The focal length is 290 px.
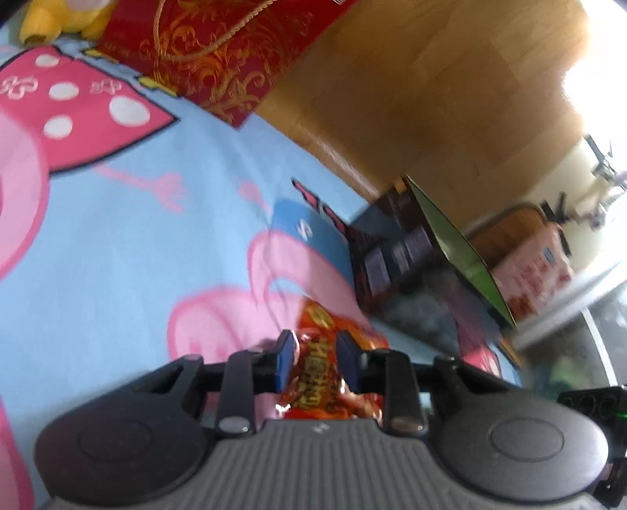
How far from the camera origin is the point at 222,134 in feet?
0.809

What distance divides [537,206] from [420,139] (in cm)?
30.5

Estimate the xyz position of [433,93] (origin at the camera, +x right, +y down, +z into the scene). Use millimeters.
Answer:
(158, -246, 332)

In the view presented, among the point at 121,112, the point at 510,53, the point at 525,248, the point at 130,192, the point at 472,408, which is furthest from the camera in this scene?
the point at 525,248

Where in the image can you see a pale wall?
(564,177)

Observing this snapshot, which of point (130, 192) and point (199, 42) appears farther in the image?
point (199, 42)

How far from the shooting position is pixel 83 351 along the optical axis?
88 mm

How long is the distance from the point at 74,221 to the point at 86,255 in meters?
0.022

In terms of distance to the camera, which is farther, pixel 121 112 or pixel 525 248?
pixel 525 248

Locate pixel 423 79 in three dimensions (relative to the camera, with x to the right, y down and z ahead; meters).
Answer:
(0.140, -0.260, 0.320)

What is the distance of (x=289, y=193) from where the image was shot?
0.872 feet

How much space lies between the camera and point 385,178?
447 mm

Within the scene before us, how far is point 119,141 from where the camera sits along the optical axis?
152 millimetres

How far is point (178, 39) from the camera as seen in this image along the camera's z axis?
0.625ft

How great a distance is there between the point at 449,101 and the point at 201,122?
0.328 m

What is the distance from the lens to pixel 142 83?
0.657ft

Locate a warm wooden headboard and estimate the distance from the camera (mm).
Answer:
(412, 102), 347 mm

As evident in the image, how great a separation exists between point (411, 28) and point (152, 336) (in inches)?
16.69

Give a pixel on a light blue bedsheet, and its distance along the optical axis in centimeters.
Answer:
(129,251), 12.7 centimeters

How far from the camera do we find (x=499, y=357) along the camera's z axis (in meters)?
0.481
